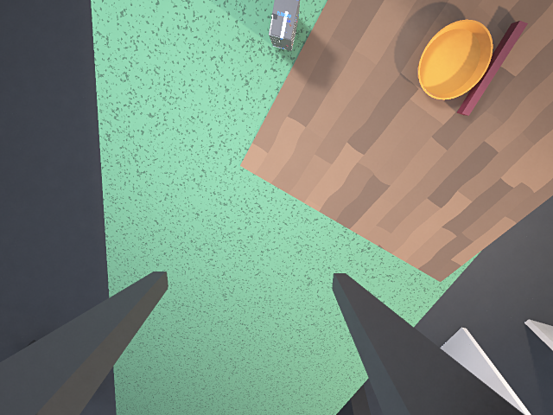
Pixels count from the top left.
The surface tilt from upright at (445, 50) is 90 deg.
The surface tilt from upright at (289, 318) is 90 deg.
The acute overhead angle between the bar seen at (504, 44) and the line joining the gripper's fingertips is 75 deg.
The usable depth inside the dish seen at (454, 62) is 1.0 centimetres.
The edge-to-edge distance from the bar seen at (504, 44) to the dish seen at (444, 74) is 0.5 centimetres.
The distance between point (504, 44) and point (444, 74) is 5.8 centimetres.
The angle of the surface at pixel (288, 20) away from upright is 90 deg.
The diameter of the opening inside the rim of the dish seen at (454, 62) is 7.2 centimetres.
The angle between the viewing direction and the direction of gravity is 26 deg.
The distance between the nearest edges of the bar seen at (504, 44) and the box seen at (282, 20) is 22.1 centimetres.
